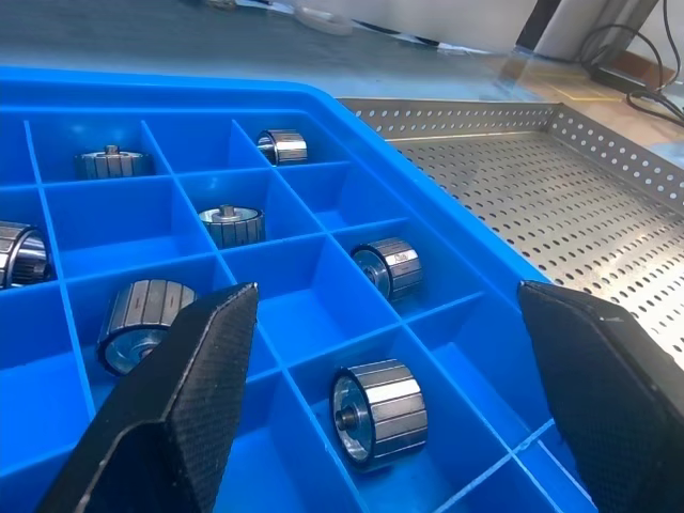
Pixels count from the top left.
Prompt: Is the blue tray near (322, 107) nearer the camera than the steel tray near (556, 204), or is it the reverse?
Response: That's the blue tray.

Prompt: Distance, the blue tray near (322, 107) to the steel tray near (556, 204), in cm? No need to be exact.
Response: My estimate is 25 cm.

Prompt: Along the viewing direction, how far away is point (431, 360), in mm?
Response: Point (431, 360) sits about 154 mm away.

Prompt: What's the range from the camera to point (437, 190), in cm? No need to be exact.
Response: It's 22 cm away.

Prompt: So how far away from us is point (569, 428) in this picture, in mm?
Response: I'd say 81 mm.

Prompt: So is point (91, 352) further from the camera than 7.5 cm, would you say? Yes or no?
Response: Yes

